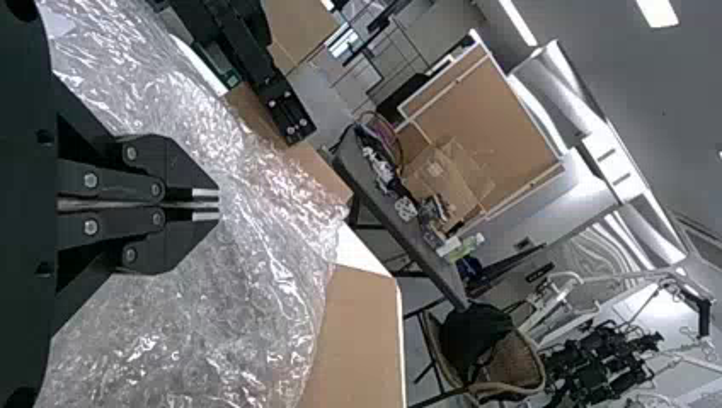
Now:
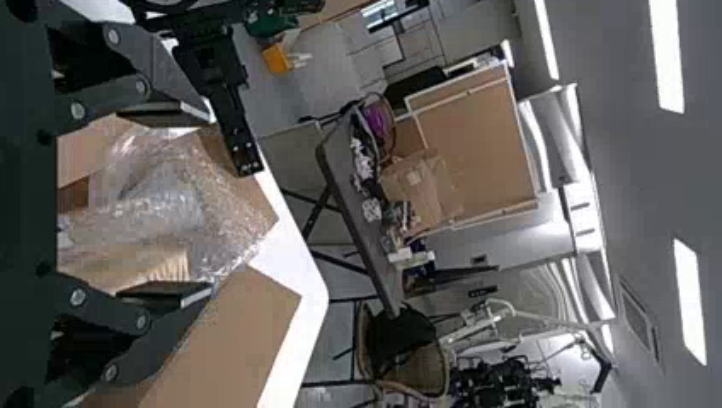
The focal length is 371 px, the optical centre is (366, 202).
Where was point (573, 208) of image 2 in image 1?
[599, 159]
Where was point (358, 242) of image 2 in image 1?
[404, 244]
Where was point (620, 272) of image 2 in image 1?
[673, 209]
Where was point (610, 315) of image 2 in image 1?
[679, 257]
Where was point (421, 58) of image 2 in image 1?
[399, 71]
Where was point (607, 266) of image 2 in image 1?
[657, 206]
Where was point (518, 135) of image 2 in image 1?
[519, 104]
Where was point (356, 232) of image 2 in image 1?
[399, 233]
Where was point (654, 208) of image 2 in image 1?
[684, 128]
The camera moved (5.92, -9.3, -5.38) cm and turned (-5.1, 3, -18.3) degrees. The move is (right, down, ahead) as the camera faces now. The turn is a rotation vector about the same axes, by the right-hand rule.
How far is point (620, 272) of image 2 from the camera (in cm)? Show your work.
Same point in image 1: (673, 209)
Lens distortion: small
Corrected for the turn = (673, 209) rotated by (5.1, -3, 18.3) degrees = (628, 265)
Shift in x = 628 − 620 = 8 px, too small to triangulate
Depth ≈ 419.6 cm
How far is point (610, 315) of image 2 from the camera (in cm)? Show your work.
Same point in image 1: (679, 257)
Lens distortion: small
Corrected for the turn = (679, 257) rotated by (5.1, -3, 18.3) degrees = (616, 309)
Shift in x = 616 − 610 = 6 px, too small to triangulate
Depth ≈ 479.9 cm
